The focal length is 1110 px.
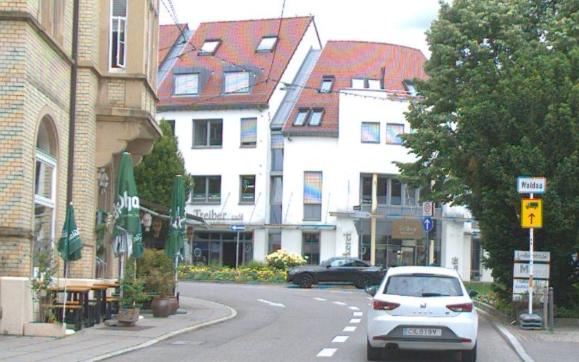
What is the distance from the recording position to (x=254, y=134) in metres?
66.7

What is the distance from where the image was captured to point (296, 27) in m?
72.1

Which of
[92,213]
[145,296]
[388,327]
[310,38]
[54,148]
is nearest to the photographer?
[388,327]

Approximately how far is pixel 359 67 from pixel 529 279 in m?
44.8

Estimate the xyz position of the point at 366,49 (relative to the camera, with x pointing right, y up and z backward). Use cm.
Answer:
(489, 793, -7101)

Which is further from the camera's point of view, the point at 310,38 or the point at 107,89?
the point at 310,38

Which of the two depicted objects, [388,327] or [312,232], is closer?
[388,327]

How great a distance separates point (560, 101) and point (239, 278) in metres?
33.4

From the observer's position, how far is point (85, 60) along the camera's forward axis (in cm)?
2571

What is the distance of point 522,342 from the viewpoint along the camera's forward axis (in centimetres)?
2013

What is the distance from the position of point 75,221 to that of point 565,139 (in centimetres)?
1055

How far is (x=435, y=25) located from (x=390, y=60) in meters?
26.8

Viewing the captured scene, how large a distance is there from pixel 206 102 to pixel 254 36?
687 cm

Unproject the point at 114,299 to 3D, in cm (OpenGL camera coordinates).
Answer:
(-411, -268, -2665)

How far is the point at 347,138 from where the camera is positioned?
64.6 meters

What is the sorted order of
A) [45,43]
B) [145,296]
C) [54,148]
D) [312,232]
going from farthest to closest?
[312,232] → [145,296] → [54,148] → [45,43]

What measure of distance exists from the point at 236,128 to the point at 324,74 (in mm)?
6711

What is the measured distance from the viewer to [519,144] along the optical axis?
26.1 metres

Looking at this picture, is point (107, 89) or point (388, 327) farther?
point (107, 89)

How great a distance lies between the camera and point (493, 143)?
84.4 feet

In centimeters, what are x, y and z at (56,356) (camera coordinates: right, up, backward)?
(-352, -255, -1716)

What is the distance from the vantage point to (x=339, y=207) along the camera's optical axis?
64249 millimetres

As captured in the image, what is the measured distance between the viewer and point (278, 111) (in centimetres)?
6749
